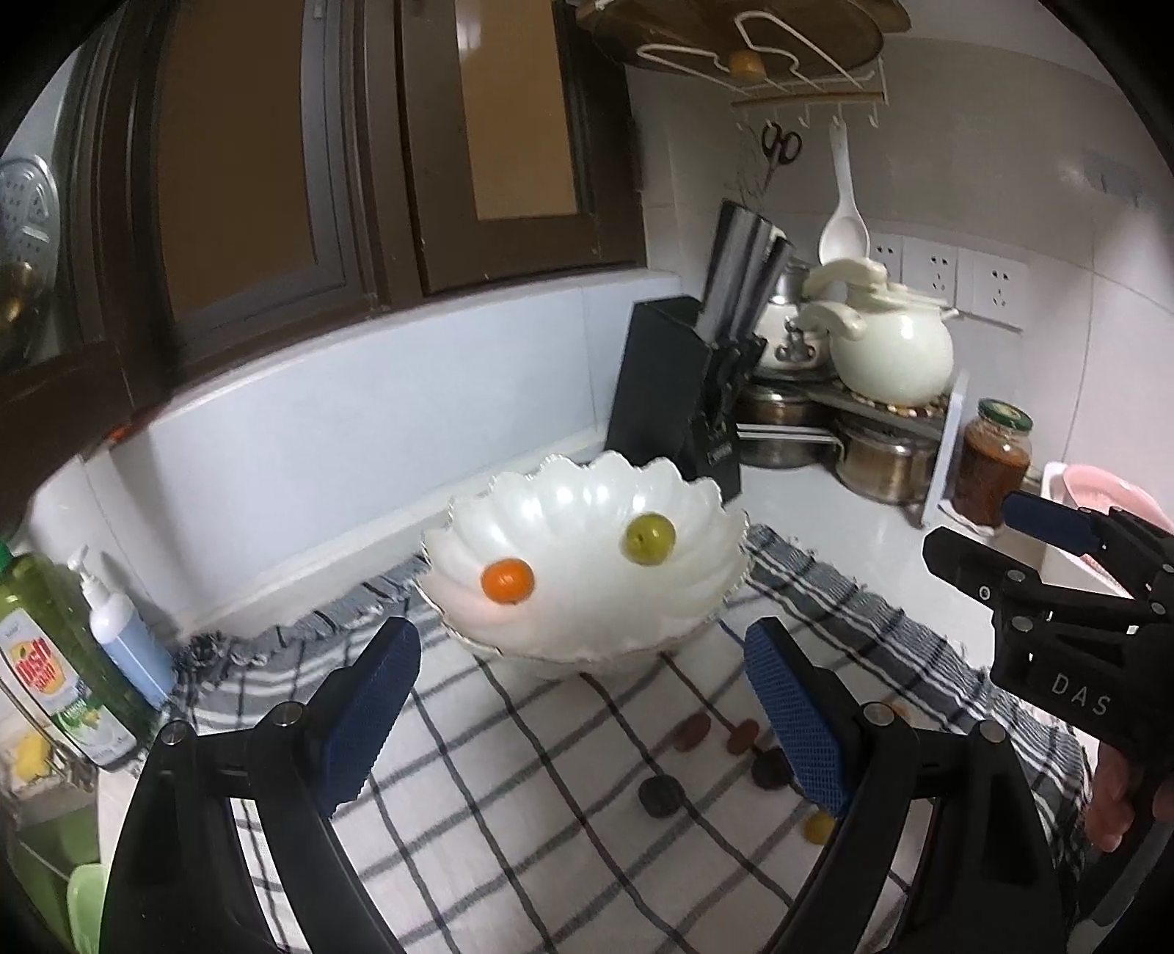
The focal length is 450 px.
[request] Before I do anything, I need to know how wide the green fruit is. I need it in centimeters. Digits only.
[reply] 4.7
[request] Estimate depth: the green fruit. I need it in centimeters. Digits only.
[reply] 40.6
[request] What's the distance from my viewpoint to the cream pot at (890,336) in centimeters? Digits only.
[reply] 36.4
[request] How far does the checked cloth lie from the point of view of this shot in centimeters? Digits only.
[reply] 22.6
